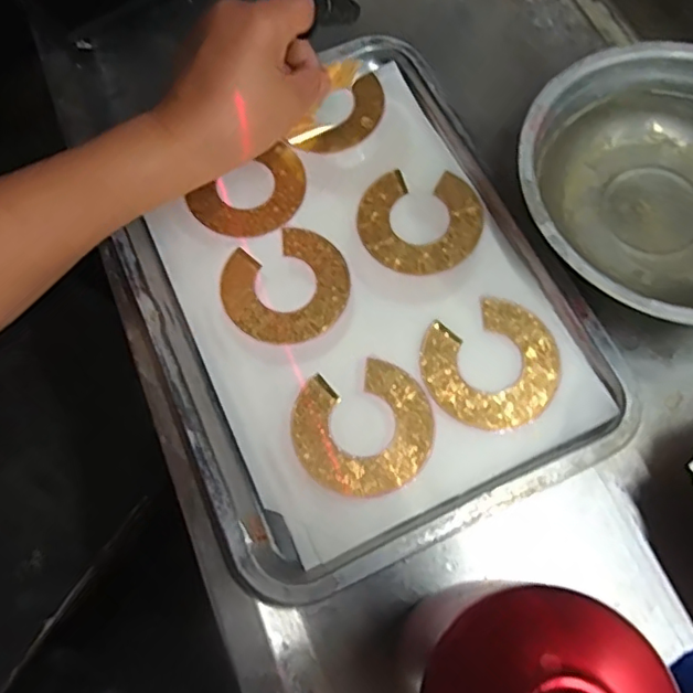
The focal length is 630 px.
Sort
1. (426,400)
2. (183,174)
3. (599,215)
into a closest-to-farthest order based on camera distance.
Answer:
(183,174) → (426,400) → (599,215)

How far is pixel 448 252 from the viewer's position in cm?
42.4

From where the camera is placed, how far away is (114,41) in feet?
1.653

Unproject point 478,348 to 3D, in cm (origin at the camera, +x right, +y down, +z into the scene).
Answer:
(8.4, 0.1, 39.9)

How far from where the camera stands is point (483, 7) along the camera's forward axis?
1.721ft

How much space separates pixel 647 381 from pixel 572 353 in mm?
54

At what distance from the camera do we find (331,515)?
1.197 feet

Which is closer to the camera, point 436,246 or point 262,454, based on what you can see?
point 262,454

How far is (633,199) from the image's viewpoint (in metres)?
0.435

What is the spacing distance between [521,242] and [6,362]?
0.729 meters

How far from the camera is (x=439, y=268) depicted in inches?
16.54

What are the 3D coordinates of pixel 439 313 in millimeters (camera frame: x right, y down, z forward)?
(61, -21, 409)

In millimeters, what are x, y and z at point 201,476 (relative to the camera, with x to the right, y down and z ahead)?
(-83, 74, 361)

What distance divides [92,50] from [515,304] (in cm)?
38.3

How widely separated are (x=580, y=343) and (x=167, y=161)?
10.52 inches

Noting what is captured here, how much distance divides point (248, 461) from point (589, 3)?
0.492m

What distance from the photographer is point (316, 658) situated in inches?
13.33

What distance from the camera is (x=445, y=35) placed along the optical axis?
52.4cm

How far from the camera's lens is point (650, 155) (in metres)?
0.442

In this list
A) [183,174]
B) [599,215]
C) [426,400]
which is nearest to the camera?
[183,174]

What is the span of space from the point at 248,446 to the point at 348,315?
4.18 inches

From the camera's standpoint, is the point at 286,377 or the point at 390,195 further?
the point at 390,195

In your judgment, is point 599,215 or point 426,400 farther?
point 599,215
